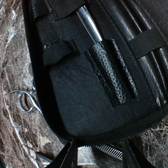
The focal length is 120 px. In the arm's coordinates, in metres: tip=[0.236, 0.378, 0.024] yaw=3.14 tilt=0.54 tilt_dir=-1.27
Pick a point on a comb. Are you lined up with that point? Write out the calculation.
Comb: at (109, 151)
Spot straight below the gripper: (100, 145)
Offset right in the picture ≈ 0.007 m
Offset up in the picture ≈ -0.012 m
Picture right, in the arm's axes = (cos(yaw), sin(yaw)) = (cos(3.14), sin(3.14)) = (-1.000, 0.002)
Picture up, in the arm's axes = (-sin(yaw), cos(yaw)) = (-0.002, -1.000)
Move = offset right * picture right + offset up * picture up = 0.007 * (-1.000, 0.002) + (-0.012) * (-0.002, -1.000) = (-0.007, 0.012) m
Goal = tip + move = (0.236, 0.378) + (-0.007, 0.012) = (0.229, 0.390) m
Length of the move = sqrt((-0.007)^2 + 0.012^2) = 0.014 m
Lined up (within 0.02 m)? 0.014 < 0.02, so yes
